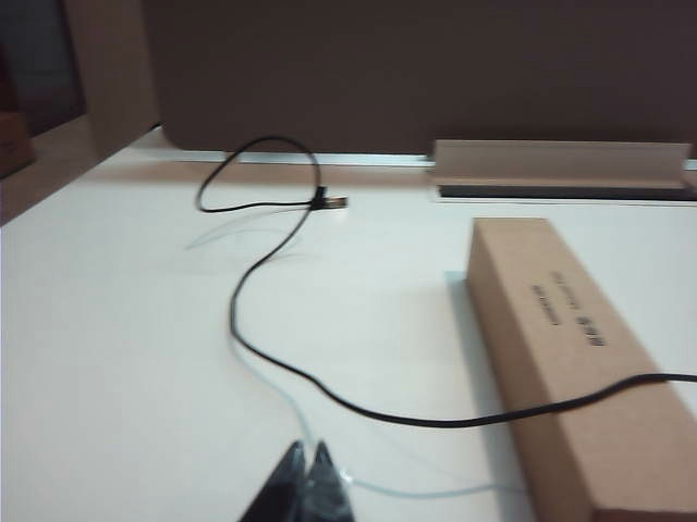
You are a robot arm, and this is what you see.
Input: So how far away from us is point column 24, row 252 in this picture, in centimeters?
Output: 52.1 cm.
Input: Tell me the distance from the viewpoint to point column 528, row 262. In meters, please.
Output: 0.367 m.
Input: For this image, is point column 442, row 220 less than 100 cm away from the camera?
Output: Yes.
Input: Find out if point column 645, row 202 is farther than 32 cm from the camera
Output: Yes.
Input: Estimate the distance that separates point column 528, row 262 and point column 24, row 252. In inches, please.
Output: 19.7 in.
